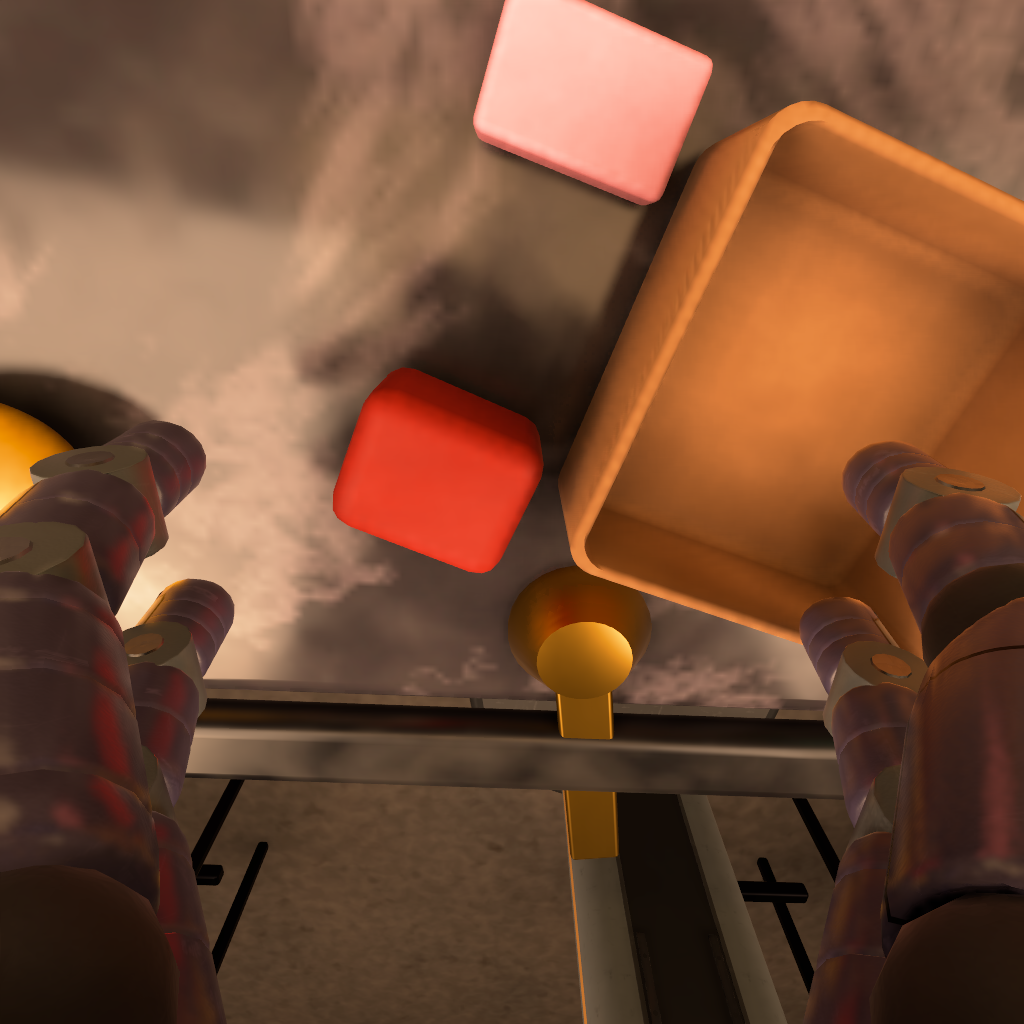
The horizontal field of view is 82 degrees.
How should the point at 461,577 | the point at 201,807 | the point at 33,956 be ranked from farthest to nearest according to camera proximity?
the point at 201,807
the point at 461,577
the point at 33,956

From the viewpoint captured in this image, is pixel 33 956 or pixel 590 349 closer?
pixel 33 956

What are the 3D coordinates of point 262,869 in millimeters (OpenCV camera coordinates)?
(-715, 1025, 1681)

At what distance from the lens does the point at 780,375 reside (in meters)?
0.194

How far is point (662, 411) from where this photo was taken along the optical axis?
199 millimetres

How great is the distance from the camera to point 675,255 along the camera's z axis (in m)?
0.156

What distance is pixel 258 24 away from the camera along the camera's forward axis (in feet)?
0.521

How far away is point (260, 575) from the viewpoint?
23.0 cm

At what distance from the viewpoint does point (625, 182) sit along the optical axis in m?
0.159

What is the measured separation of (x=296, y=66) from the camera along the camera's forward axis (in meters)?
0.163

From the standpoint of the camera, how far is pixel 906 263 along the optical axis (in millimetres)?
180

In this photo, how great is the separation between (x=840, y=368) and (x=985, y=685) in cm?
15.8

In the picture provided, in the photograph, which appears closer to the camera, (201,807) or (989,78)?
(989,78)

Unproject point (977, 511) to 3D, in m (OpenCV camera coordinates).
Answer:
(0.079, 0.000, 0.099)

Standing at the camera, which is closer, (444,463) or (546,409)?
(444,463)

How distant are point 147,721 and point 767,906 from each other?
216.1 cm

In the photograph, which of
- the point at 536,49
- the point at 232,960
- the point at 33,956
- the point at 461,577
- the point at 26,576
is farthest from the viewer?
the point at 232,960

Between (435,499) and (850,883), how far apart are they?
4.85 inches

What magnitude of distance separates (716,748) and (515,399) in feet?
0.575

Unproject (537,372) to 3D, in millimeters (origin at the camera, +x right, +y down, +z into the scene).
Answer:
(9, -47, 197)

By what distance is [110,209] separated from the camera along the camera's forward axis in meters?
0.177

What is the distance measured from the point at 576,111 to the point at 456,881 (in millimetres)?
1955

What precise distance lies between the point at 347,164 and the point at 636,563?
146 mm
